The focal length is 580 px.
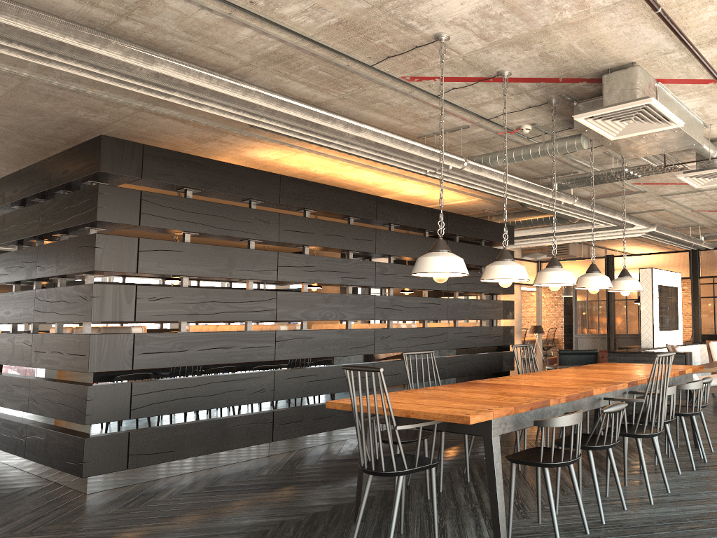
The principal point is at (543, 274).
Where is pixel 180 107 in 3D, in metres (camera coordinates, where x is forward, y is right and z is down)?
(4.94, -3.08, -1.42)

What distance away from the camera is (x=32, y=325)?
5.42 meters

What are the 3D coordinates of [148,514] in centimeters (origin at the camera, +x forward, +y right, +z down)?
(390, -264, 161)

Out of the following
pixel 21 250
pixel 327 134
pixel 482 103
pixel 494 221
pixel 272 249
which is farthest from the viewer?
pixel 272 249

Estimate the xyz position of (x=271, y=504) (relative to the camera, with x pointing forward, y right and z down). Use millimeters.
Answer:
(4088, -1903, 1612)

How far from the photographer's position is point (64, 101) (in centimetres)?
479

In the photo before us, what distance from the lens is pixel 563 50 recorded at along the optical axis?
3956 mm

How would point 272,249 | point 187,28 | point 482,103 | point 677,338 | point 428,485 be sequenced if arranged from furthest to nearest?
point 272,249, point 677,338, point 482,103, point 428,485, point 187,28

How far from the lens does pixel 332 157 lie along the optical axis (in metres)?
6.42

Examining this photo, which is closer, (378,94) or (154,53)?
(154,53)

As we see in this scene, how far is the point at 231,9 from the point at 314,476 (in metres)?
3.52

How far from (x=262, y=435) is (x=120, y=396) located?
1281mm

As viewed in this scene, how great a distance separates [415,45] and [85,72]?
1.91 meters

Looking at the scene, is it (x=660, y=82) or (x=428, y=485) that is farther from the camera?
(x=660, y=82)

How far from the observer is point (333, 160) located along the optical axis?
6.57 metres

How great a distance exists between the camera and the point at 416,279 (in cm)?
727

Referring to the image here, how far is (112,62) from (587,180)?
4541 millimetres

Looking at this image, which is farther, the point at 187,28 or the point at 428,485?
the point at 428,485

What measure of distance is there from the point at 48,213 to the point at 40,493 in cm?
233

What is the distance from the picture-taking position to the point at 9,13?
8.98 feet

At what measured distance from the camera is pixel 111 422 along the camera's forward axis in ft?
14.9

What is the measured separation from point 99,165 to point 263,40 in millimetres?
1897

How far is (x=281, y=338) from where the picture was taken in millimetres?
5701
